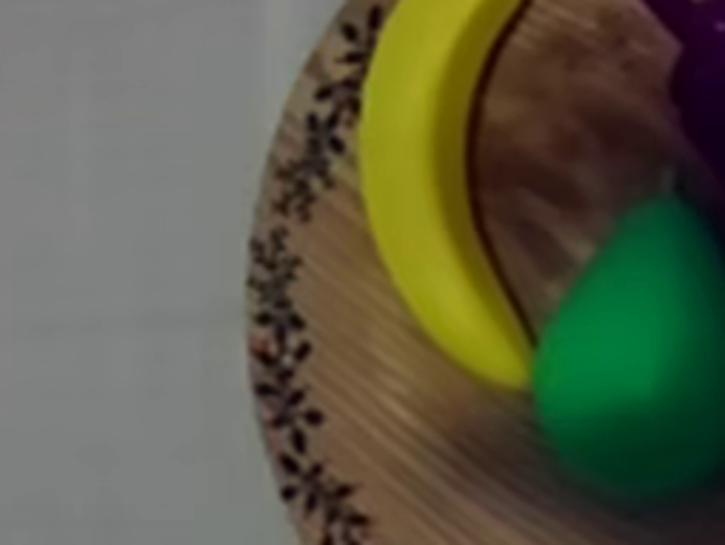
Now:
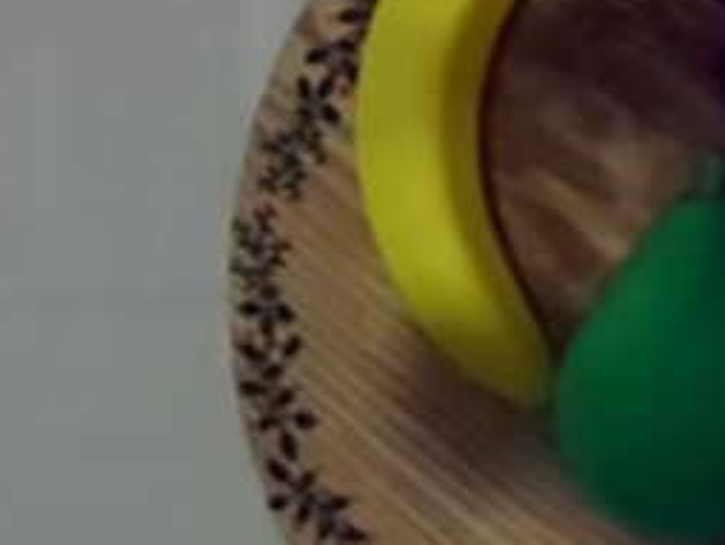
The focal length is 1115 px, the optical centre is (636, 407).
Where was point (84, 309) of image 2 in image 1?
[111, 328]
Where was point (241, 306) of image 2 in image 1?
[257, 317]
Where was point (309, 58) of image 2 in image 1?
[317, 95]
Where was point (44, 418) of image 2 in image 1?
[72, 430]
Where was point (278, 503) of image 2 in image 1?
[289, 493]
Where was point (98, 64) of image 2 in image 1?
[125, 107]
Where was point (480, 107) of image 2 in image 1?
[467, 134]
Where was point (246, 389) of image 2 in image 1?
[261, 391]
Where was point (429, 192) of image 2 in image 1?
[423, 203]
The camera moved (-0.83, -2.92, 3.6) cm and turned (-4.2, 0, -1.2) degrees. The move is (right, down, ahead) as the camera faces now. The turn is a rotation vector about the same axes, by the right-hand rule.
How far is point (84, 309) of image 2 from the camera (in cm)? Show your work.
Match in image 1: (111, 328)
Lens distortion: too large to triangulate
Depth ≈ 34.9 cm
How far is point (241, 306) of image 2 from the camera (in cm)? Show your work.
Match in image 1: (257, 317)
Lens distortion: too large to triangulate
Depth ≈ 32.0 cm
